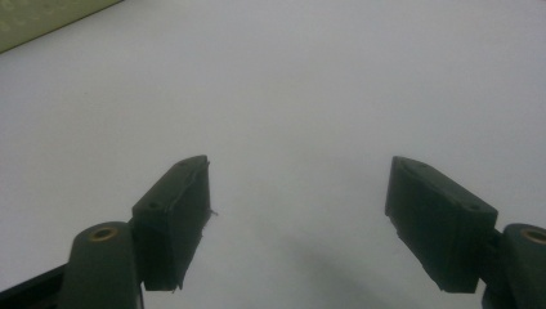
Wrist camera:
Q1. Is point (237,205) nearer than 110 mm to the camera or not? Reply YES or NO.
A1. NO.

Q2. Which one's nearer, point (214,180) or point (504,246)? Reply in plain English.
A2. Comparing point (214,180) with point (504,246), the nearer to the camera is point (504,246).

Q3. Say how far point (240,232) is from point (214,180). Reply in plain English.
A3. The direct distance between point (240,232) and point (214,180) works out to 38 mm.

